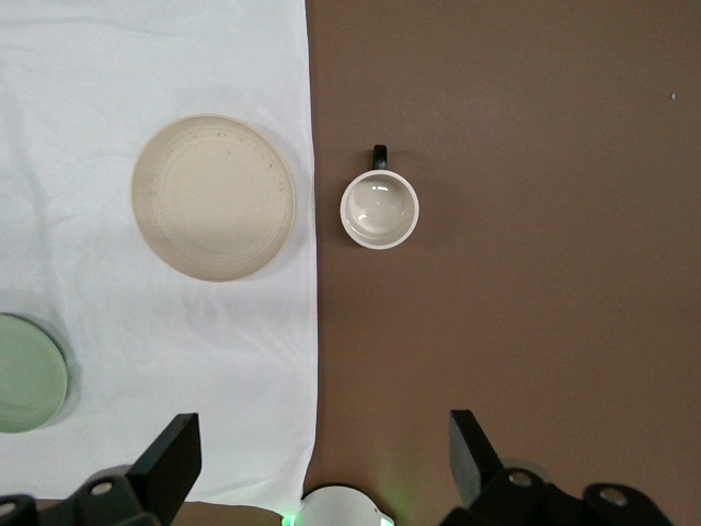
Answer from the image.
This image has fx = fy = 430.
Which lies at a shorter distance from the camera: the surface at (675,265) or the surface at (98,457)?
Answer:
the surface at (675,265)
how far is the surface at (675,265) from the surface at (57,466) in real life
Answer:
Just about 100.7cm.
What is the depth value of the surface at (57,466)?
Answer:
69.6cm.
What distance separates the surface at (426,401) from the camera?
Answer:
The surface at (426,401) sits about 65.3cm away.
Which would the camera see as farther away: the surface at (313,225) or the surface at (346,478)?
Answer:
That's the surface at (346,478).
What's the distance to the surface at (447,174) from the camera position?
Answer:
Estimated at 57.8cm.
